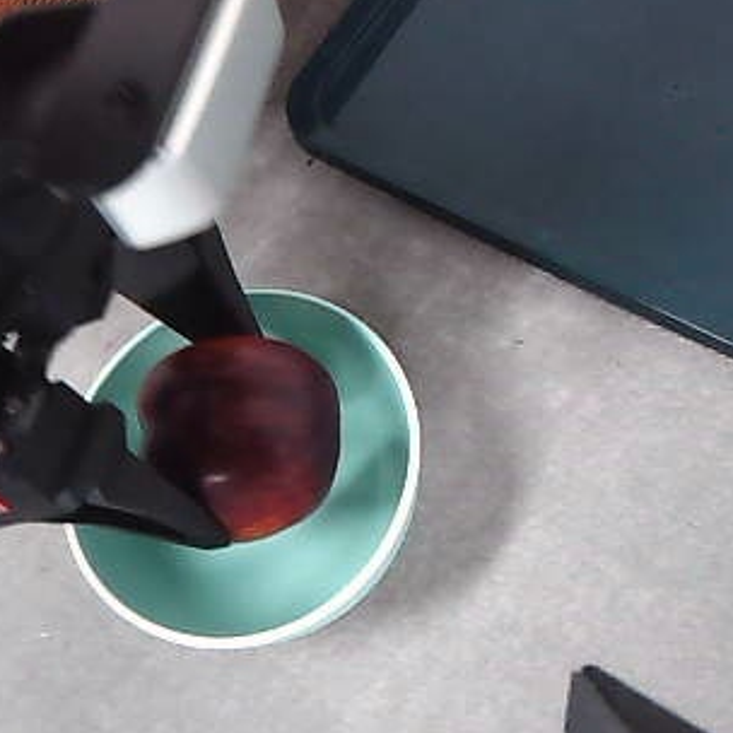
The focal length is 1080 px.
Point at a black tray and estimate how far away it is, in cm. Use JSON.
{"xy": [705, 100], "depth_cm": 39.1}
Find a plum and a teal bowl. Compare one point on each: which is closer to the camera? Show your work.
Plum: pixel (239, 411), depth ≈ 28.7 cm
Teal bowl: pixel (266, 591), depth ≈ 35.5 cm
Comparison: 28.7 < 35.5
Closer to the camera: plum
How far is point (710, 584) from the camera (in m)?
0.335
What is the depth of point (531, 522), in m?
0.359
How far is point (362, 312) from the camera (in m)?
0.407
